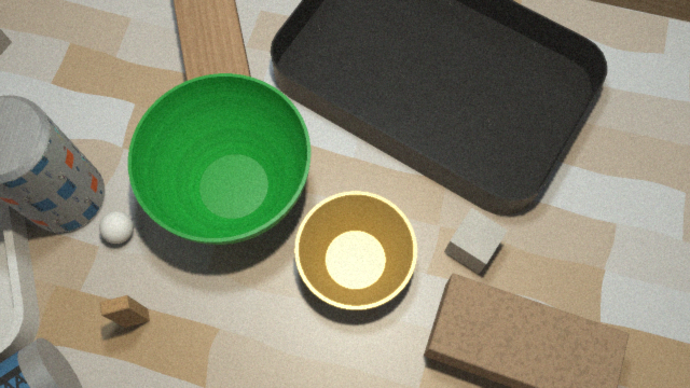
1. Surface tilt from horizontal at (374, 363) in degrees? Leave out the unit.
0
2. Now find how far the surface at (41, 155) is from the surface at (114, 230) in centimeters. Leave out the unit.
9.9
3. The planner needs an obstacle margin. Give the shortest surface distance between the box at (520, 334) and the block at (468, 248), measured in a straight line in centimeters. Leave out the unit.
1.7
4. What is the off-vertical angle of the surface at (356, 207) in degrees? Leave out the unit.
31
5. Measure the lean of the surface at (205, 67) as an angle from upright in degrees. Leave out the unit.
90
